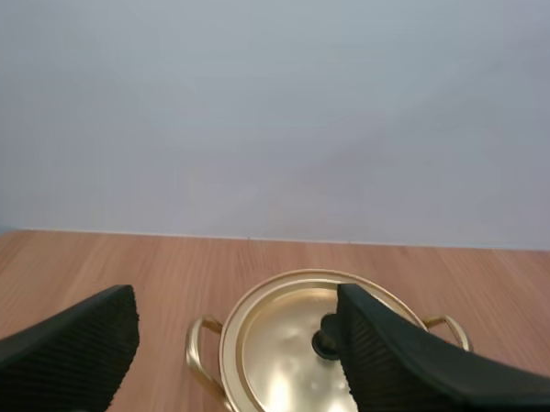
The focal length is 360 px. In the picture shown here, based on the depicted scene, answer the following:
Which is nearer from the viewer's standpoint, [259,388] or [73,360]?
[73,360]

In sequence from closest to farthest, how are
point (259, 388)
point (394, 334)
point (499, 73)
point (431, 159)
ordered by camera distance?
point (394, 334)
point (259, 388)
point (499, 73)
point (431, 159)

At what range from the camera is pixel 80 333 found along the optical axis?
8.4 cm

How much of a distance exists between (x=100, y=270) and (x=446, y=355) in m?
0.437

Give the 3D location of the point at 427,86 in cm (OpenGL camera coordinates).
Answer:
(16.1, 12.6, -37.7)

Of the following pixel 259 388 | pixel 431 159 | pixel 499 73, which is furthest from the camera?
pixel 431 159

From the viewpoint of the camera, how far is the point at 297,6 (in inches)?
13.05

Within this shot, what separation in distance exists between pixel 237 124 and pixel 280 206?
123 mm

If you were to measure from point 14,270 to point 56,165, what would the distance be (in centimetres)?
13.3

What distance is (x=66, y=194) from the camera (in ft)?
1.467

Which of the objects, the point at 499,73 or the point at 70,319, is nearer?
the point at 70,319

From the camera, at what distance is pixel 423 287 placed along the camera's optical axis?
1.427ft

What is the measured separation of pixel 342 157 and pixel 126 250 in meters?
0.296

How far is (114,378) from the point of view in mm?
99

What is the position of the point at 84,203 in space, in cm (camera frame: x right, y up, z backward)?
(-24.5, 0.4, -45.5)

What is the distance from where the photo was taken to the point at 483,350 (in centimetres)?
36.4

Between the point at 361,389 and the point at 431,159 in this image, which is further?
the point at 431,159

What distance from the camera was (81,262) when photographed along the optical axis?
43.4 cm

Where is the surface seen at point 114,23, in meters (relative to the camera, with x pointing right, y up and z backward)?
(-0.152, 0.173, -0.336)

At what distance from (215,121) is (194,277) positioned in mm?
185

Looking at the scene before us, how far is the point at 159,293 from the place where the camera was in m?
0.404

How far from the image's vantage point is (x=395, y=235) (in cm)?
49.2

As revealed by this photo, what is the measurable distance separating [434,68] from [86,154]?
0.396 m
